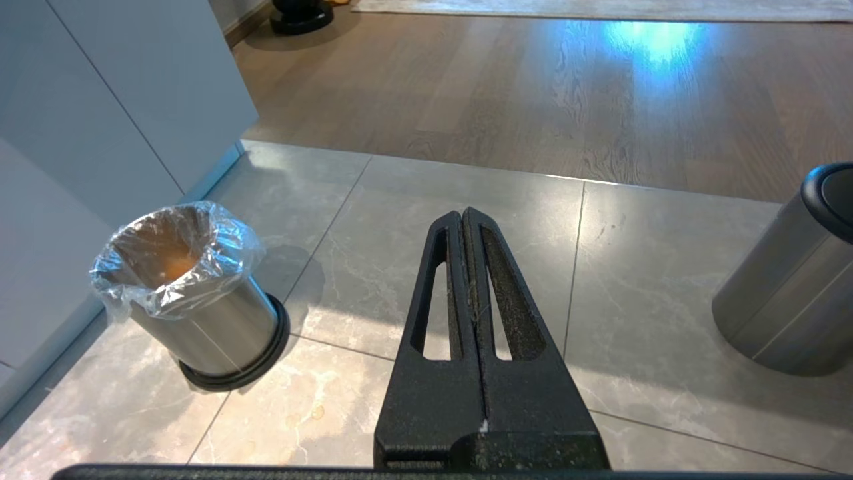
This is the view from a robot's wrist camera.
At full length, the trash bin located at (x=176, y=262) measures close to 352mm.
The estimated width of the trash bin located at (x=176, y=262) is 232mm.
